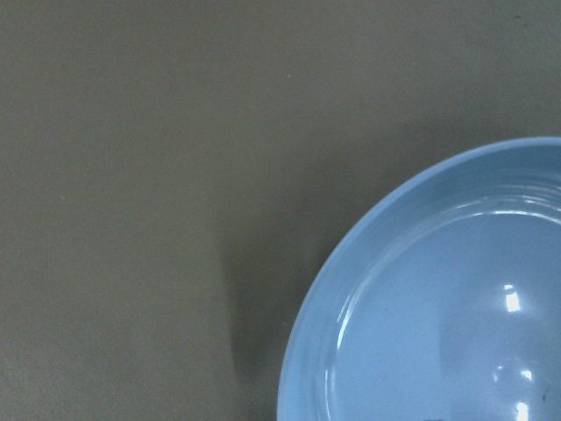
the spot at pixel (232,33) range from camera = 15.8cm
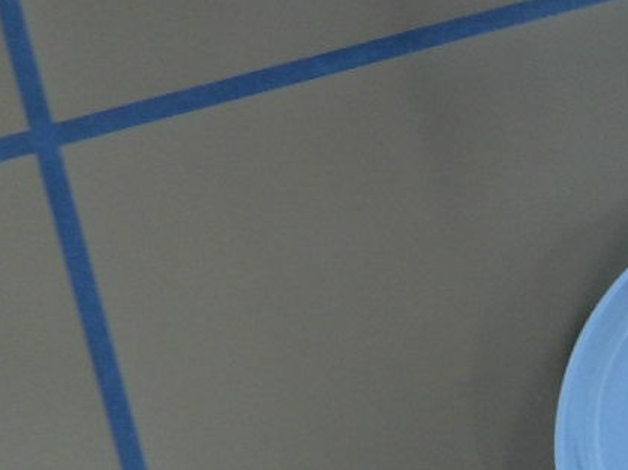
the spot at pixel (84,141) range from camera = 29.9cm
